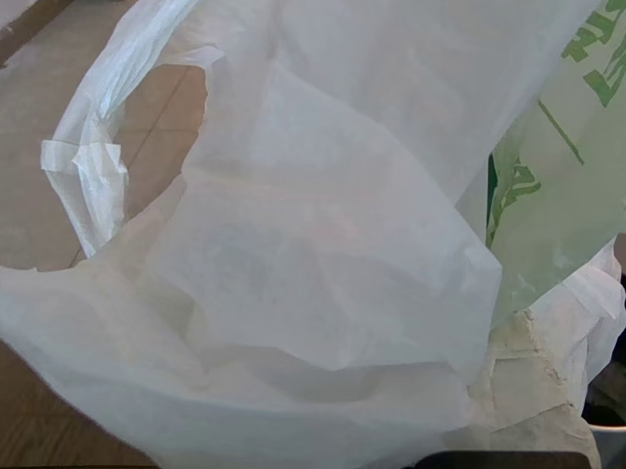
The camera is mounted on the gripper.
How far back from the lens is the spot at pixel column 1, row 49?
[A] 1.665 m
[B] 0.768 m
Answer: [A] 1.665 m
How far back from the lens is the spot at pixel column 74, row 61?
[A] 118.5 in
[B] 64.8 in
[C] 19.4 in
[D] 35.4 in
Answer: [B] 64.8 in
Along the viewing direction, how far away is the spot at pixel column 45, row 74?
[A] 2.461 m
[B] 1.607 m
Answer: [B] 1.607 m
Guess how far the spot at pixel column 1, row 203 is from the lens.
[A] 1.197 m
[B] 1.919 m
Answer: [A] 1.197 m
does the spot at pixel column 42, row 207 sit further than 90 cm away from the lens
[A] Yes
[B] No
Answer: [A] Yes
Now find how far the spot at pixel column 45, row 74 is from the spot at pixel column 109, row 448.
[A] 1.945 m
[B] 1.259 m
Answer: [B] 1.259 m
